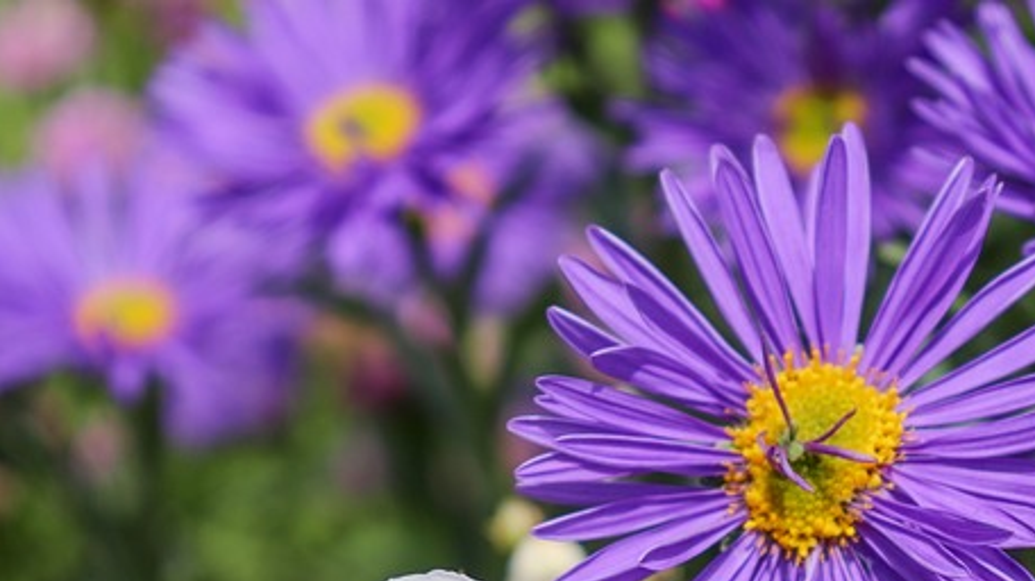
Estimate how far from the lens the flower center disc at x=818, y=470 is. Tell me briefly.
196 mm from the camera.

How far off is the purple aster flower at x=813, y=448 from whoever took this picture? Tell me briefly.
190 mm from the camera.

How far is the surface at x=713, y=7 from me, looking through this camera? Tell me briefly.
Roughly 258 mm from the viewpoint.

distance from the flower center disc at x=818, y=470 to the purple aster flower at x=813, y=448? Tell me briefly.
roughly 6 mm

